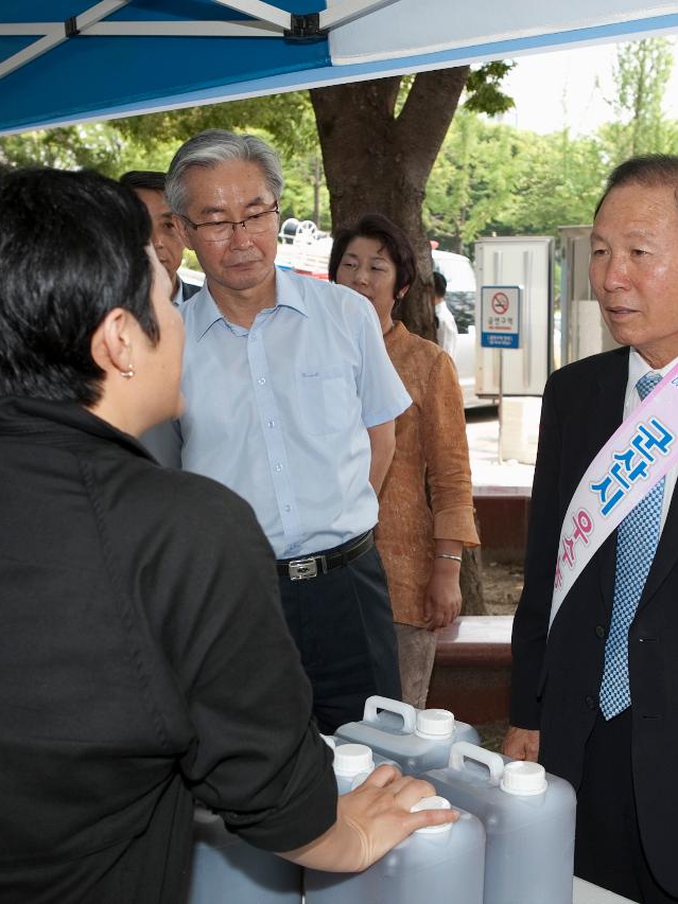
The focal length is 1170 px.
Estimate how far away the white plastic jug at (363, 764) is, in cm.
174.9
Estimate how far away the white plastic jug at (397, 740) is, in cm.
195.0
